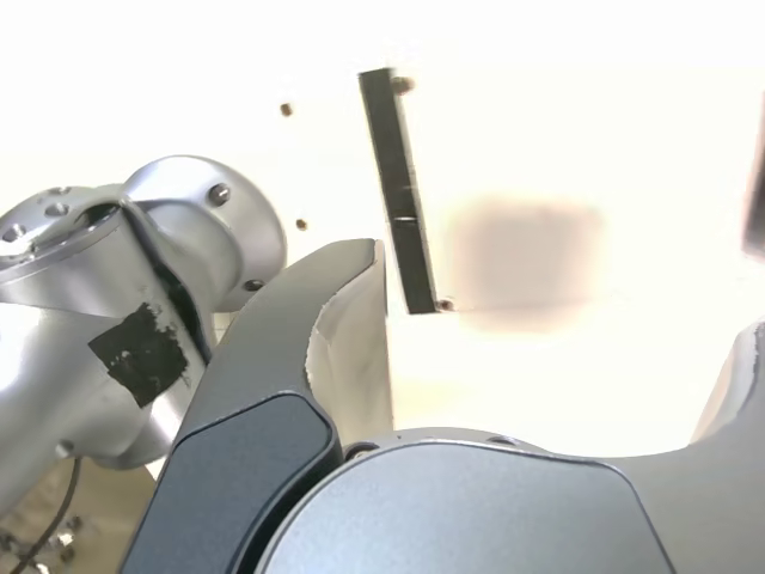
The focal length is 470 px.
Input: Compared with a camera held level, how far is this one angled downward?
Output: 56 degrees
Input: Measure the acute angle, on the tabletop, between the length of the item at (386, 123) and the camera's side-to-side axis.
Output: 79 degrees
